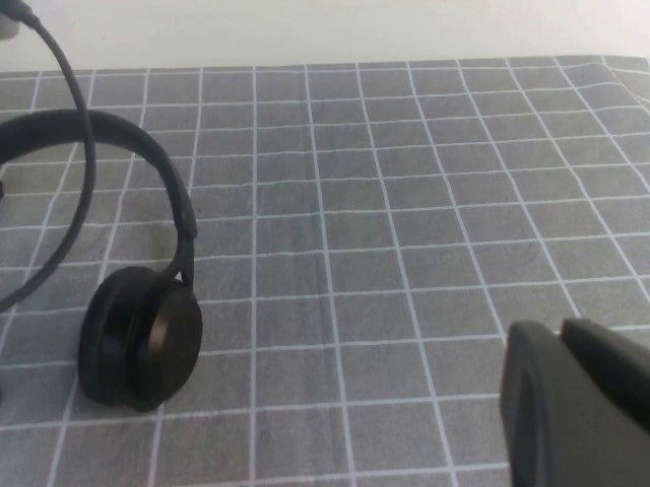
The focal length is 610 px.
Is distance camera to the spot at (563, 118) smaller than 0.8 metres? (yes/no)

yes

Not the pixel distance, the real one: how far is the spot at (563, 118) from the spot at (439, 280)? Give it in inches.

Somewhere around 8.4 inches.

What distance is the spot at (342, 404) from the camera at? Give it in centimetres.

Somewhere near 31.0 centimetres.

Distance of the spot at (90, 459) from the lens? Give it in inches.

It's about 11.3 inches away.

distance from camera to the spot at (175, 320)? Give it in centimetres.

It's roughly 28.9 centimetres from the lens.

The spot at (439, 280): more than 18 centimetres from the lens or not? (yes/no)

yes

